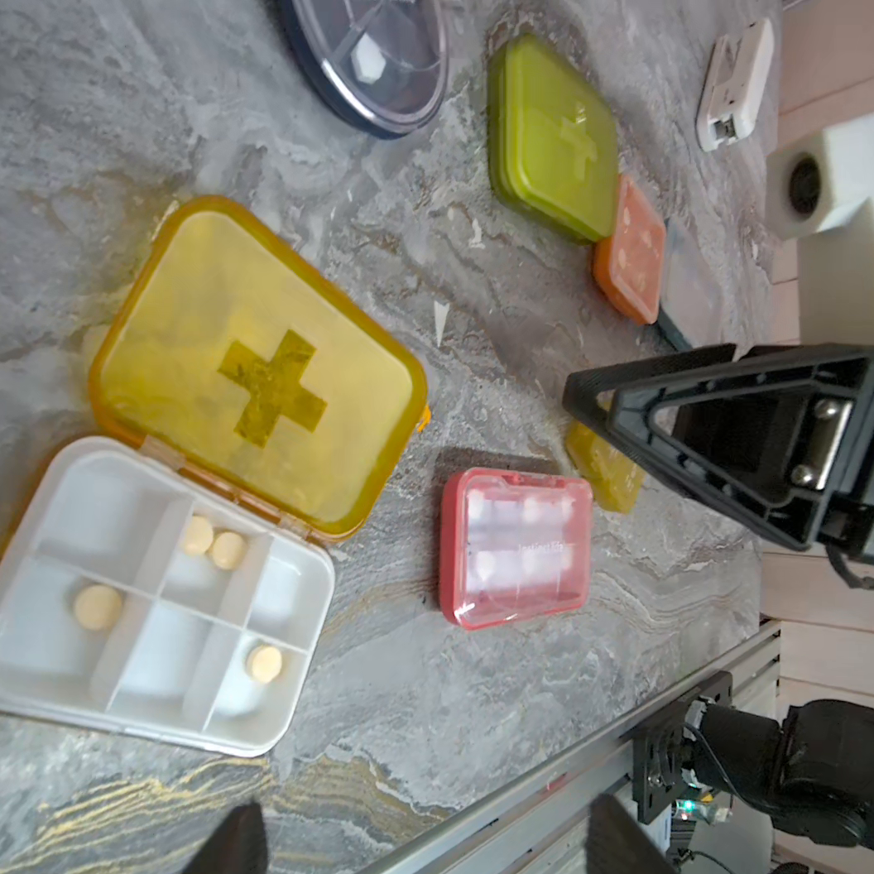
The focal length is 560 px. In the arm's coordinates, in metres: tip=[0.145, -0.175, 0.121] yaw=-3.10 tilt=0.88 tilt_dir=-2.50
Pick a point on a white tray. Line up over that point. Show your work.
White tray: pixel (154, 679)
Where the gripper would land: (201, 691)
Offset right in the picture ≈ -0.012 m
Offset up in the picture ≈ 0.006 m
Picture right, in the arm's axes = (cos(yaw), sin(yaw)) = (cos(-3.10), sin(-3.10)) = (-0.999, -0.042)
Picture up, in the arm's axes = (-sin(yaw), cos(yaw)) = (0.042, -0.999)
Move = offset right × picture right + offset up × picture up = -0.012 × (-0.999, -0.042) + 0.006 × (0.042, -0.999) = (0.012, -0.005) m
Target = tip + move = (0.145, -0.175) + (0.012, -0.005) = (0.157, -0.180) m
Length of the move = √(0.012² + (-0.005)²) = 0.013 m
Lined up before moving (within 0.02 m)? 0.013 < 0.02, so yes
